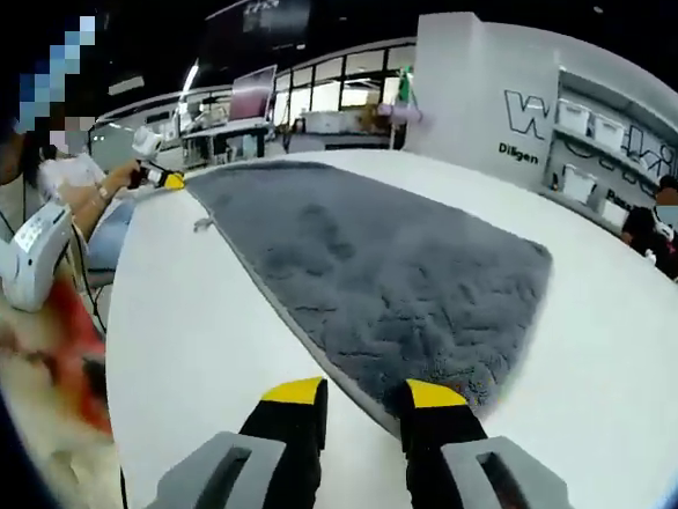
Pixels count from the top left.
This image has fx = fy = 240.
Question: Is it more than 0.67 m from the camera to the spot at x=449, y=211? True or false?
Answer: False.

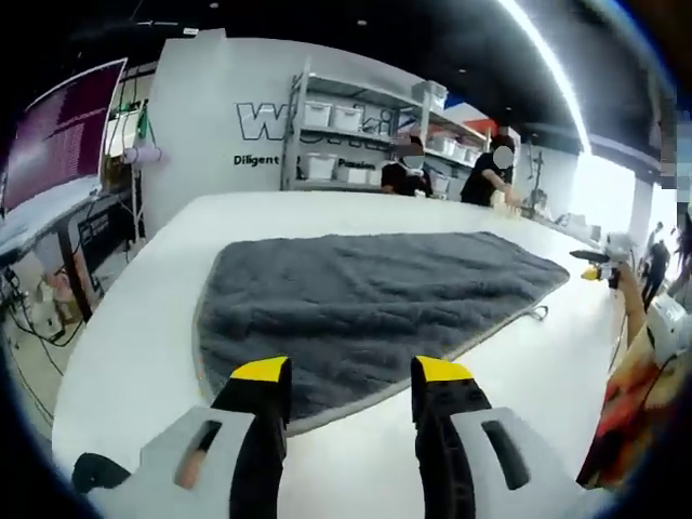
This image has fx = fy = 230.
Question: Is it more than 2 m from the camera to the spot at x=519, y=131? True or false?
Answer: True.

